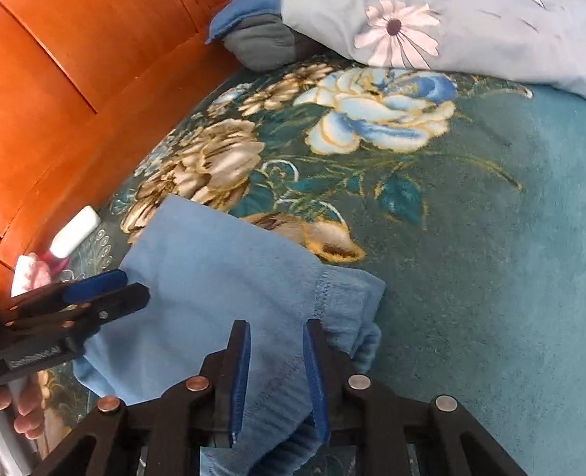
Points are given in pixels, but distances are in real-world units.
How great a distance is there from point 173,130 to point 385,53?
0.377 metres

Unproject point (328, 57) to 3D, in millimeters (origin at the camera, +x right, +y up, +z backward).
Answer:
(62, 292, -398)

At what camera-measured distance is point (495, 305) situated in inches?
5.22

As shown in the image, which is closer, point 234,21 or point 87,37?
point 87,37

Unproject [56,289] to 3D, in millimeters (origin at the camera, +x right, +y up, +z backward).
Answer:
(-191, -40, -172)

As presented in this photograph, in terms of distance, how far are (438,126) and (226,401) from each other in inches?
10.74

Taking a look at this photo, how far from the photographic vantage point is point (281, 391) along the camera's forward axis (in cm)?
10.9

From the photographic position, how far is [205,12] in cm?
44.1

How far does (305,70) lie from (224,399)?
1.478 ft

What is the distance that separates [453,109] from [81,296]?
38.5 centimetres

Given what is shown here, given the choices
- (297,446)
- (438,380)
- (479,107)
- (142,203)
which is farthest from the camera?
(142,203)

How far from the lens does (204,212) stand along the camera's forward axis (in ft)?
0.646

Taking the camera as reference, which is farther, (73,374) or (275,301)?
(73,374)

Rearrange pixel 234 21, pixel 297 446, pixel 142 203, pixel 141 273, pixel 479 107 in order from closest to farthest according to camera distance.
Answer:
pixel 297 446 < pixel 141 273 < pixel 479 107 < pixel 142 203 < pixel 234 21

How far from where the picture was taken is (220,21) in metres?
0.414

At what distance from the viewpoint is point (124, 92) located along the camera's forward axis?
0.394 metres

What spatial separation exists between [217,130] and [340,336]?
0.355m

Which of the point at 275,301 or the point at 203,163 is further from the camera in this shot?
the point at 203,163

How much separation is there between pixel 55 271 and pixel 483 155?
553 mm

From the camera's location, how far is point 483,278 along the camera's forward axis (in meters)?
0.145

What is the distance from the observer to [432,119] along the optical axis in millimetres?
241

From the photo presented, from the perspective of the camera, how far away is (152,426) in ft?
0.187

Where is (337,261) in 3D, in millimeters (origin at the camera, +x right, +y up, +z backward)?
(30, -16, -195)
